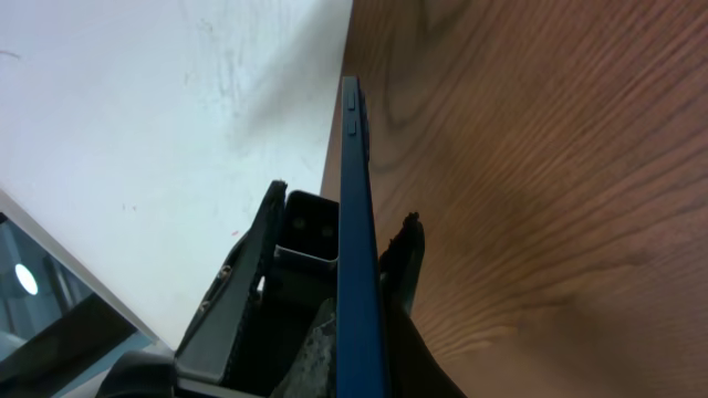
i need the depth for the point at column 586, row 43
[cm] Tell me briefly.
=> About 22.6 cm.
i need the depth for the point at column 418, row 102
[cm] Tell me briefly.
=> About 36.2 cm.
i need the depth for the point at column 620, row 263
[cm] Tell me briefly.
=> About 26.9 cm.
